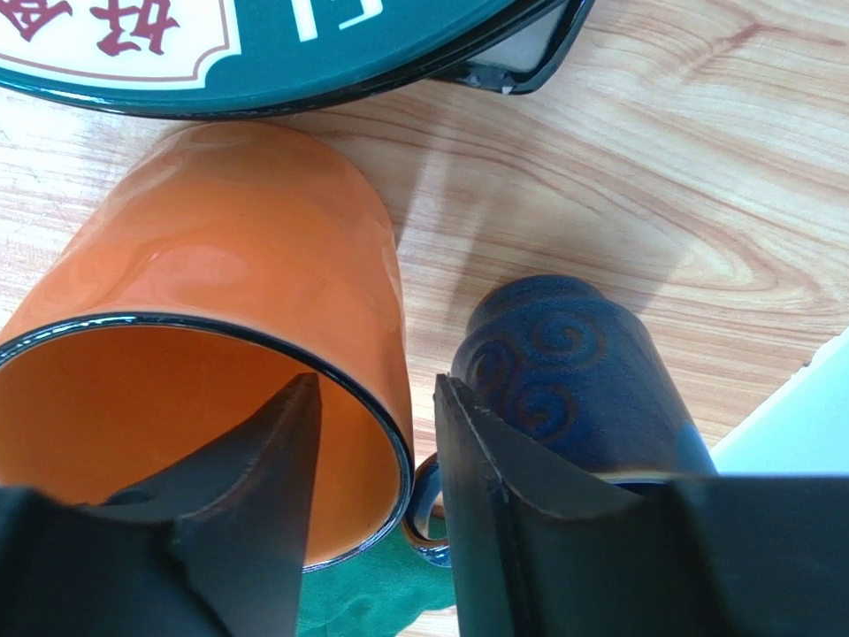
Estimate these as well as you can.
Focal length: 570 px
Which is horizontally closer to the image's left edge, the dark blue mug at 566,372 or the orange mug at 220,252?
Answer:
The orange mug
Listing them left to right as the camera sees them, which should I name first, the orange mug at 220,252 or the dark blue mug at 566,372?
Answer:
The orange mug
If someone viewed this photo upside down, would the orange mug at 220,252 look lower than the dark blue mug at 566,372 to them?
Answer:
Yes
